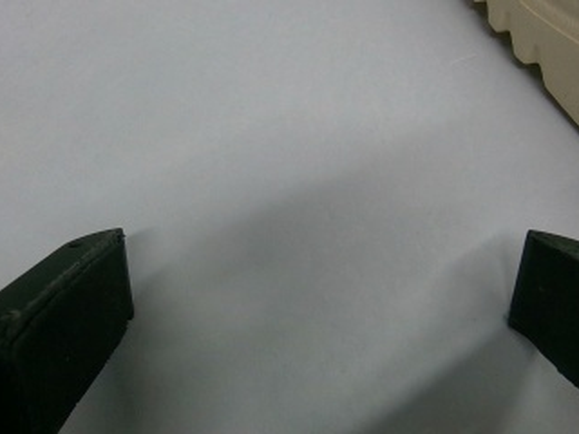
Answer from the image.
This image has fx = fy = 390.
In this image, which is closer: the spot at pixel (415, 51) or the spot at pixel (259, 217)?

Of the spot at pixel (415, 51) and the spot at pixel (259, 217), the one in front from the camera's view is the spot at pixel (259, 217).

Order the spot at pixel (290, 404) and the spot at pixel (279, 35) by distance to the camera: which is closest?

Between the spot at pixel (290, 404) and the spot at pixel (279, 35), the one more in the foreground is the spot at pixel (290, 404).

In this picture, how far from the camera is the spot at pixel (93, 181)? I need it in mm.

The spot at pixel (93, 181) sits 117 mm from the camera.

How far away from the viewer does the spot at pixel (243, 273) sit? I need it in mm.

Measured from the camera, the spot at pixel (243, 273) is 104 mm away.

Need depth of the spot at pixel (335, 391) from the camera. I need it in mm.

The image puts the spot at pixel (335, 391) at a depth of 93 mm.

